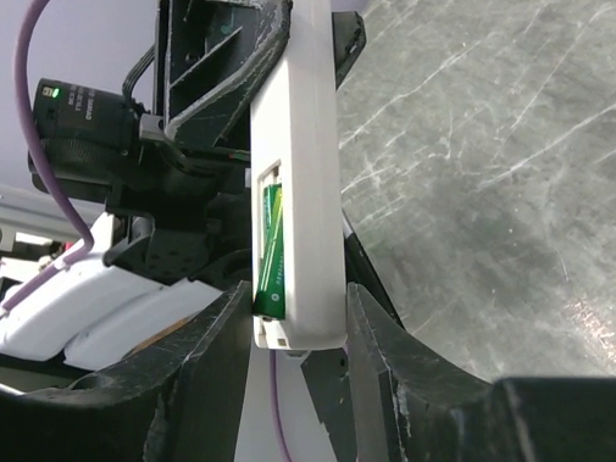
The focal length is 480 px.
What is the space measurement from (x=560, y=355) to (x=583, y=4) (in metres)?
0.245

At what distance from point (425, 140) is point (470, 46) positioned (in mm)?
88

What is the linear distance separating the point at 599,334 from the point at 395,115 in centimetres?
27.7

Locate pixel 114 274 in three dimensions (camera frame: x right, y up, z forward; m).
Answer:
(-0.146, -0.033, 0.362)

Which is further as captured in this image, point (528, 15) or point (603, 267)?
point (528, 15)

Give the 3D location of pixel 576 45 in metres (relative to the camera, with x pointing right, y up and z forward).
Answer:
(0.188, 0.130, 0.331)

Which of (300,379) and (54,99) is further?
(300,379)

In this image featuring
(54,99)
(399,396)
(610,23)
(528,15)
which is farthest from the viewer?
(528,15)

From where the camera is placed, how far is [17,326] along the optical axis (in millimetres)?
409

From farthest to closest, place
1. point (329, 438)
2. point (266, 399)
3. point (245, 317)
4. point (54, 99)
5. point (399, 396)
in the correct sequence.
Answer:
1. point (266, 399)
2. point (329, 438)
3. point (54, 99)
4. point (245, 317)
5. point (399, 396)

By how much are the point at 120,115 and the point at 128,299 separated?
0.613ft

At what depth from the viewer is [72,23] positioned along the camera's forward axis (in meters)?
0.528

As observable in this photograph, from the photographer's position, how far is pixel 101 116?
266 millimetres

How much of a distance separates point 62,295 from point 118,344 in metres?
0.096

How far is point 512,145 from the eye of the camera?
1.159 feet

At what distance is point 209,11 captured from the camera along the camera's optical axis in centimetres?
21.3

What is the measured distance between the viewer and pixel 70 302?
389 millimetres

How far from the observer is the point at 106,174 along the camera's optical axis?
278mm

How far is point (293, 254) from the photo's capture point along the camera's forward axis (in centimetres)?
13.8

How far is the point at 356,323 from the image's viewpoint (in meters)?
0.113

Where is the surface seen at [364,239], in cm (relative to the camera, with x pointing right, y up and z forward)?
(5.4, -0.8, 46.4)

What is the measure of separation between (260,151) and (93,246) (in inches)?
9.99
